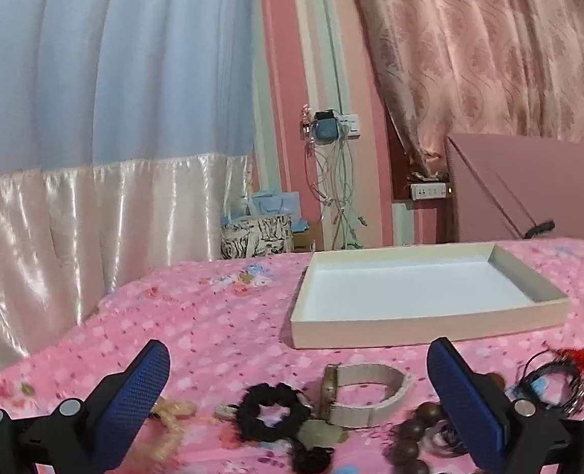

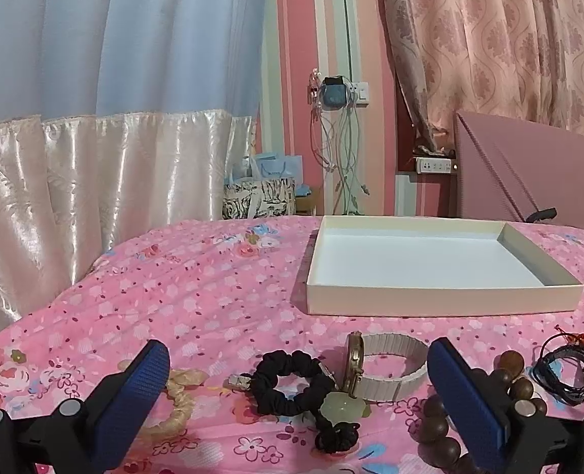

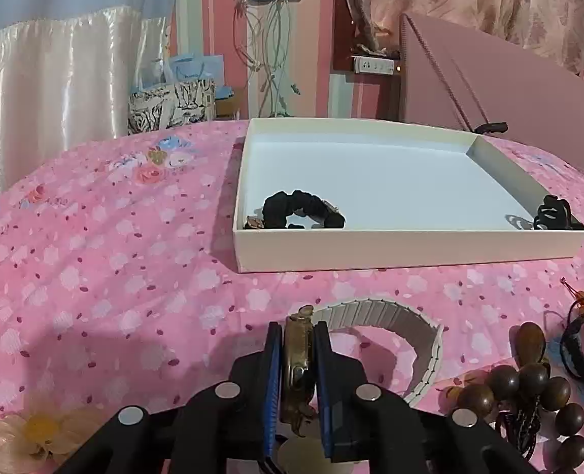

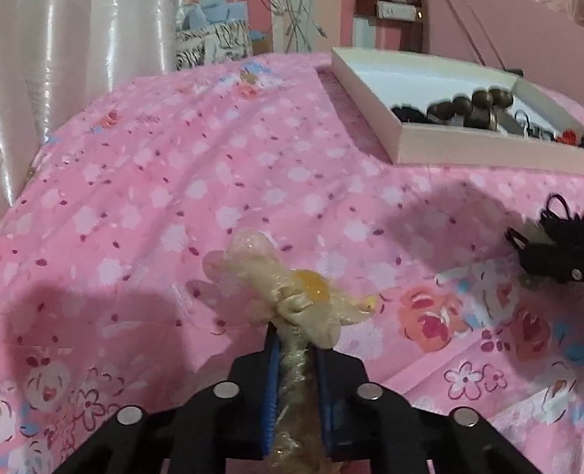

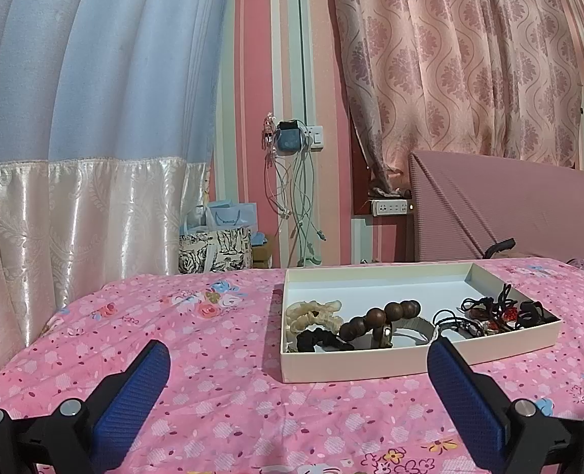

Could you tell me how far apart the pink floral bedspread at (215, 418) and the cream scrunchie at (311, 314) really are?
about 6.4 inches
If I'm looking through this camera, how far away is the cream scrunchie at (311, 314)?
about 13.4 inches
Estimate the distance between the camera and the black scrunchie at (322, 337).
about 12.5 inches
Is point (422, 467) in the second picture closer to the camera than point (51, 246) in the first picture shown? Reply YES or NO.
YES
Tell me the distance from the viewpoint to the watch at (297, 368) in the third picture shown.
about 3.8 inches
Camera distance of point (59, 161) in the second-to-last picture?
about 9.4 inches
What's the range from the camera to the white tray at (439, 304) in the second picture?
about 10.8 inches
